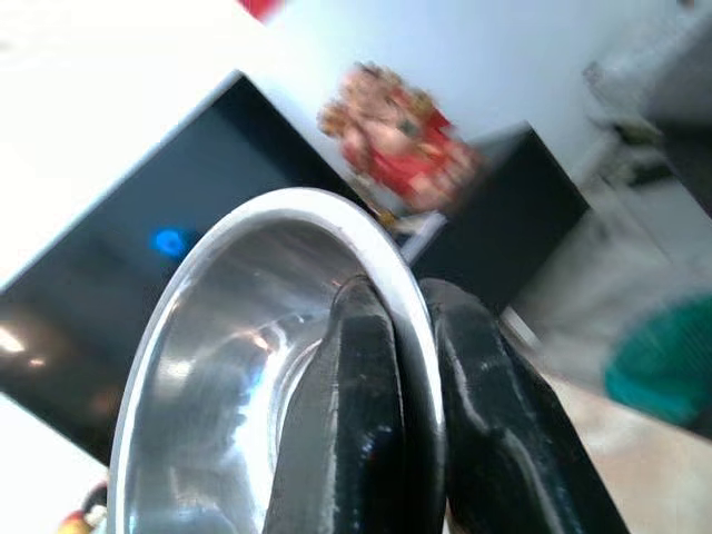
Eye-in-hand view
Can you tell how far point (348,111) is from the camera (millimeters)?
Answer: 1322 millimeters.
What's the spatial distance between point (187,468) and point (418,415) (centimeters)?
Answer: 11.1 centimeters.
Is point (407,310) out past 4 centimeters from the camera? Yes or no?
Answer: Yes.
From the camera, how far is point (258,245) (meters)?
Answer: 0.132 meters.
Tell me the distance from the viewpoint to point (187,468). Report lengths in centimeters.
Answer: 14.7 centimeters.
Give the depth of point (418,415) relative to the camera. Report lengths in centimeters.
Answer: 6.7 centimeters.
